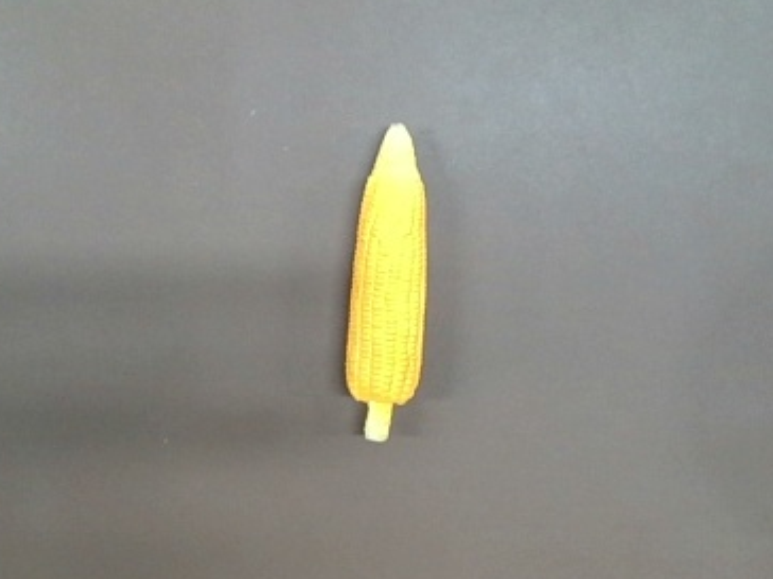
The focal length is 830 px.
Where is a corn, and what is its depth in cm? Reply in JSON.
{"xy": [387, 321], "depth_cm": 52.9}
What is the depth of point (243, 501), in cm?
61.0
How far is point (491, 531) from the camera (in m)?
0.602
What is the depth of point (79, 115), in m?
0.551
